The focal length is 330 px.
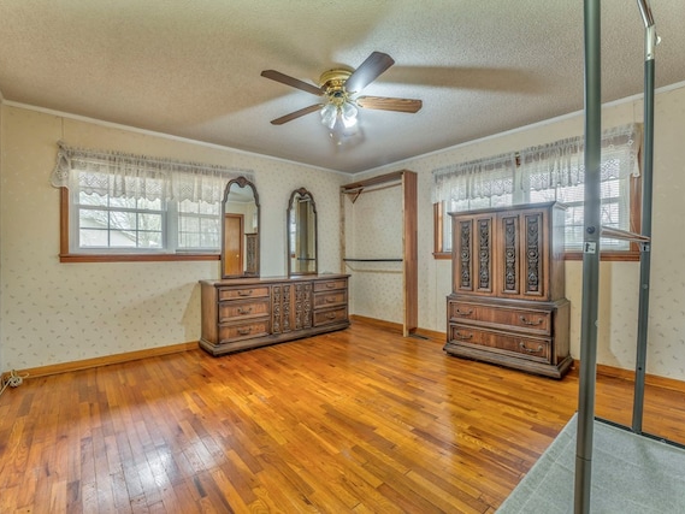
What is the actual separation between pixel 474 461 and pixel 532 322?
66.6 inches

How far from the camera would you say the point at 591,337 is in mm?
854

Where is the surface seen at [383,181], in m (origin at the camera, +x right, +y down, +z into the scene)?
(0.56, -1.06, 4.65)

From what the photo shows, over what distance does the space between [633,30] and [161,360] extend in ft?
14.9

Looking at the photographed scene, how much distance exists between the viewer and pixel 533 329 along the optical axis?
9.87 ft

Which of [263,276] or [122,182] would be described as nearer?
[122,182]

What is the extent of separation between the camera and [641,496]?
1247 millimetres

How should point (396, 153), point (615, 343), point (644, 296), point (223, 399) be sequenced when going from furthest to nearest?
point (396, 153)
point (615, 343)
point (223, 399)
point (644, 296)

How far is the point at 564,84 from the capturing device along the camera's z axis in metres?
2.59

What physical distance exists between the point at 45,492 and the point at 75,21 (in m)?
2.45

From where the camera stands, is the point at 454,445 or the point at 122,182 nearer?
the point at 454,445

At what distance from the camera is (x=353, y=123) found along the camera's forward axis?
2.65 m

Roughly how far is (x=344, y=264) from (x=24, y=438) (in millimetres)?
4056

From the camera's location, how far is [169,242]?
12.1ft

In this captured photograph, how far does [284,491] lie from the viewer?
60.5 inches

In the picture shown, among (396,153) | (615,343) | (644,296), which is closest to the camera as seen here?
(644,296)

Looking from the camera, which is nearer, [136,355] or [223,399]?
[223,399]

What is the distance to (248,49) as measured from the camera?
2093 mm

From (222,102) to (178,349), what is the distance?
2.66 m

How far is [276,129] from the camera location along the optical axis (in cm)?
342

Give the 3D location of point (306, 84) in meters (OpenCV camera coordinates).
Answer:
(-0.24, -1.11, 2.12)

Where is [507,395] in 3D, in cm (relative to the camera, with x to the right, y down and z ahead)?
(125, 105, 255)

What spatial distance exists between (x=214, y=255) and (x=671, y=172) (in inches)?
174
